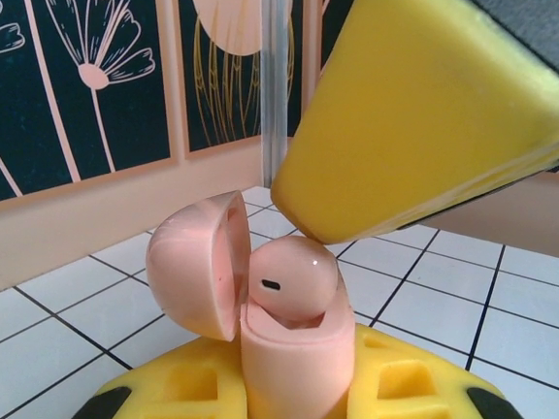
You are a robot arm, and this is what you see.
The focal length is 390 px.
From the lens, the salmon-pink charging case at [292, 361] is about 6.7 centimeters away.
In this image, the depth of the lid at [195, 264] is roughly 7.0 centimeters.
Measured in 3D, the distance from the white gridded desk at [520, 332] to the lid at [195, 264] is 45.2 centimeters.
Along the optical axis, the surface at [120, 285] lies beyond the surface at [513, 397] by 16.0 centimeters.
